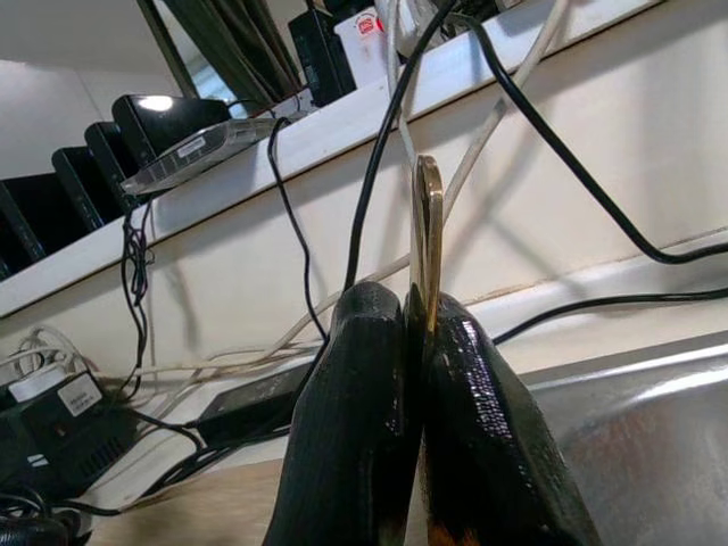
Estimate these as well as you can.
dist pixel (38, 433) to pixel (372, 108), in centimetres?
45.9 centimetres.
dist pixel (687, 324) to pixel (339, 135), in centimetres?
28.3 centimetres.
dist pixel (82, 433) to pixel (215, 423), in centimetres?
17.5 centimetres.
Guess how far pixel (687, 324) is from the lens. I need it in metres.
0.306 metres.
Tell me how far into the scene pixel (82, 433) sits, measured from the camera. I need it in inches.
19.2 inches.
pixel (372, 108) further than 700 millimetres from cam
No.
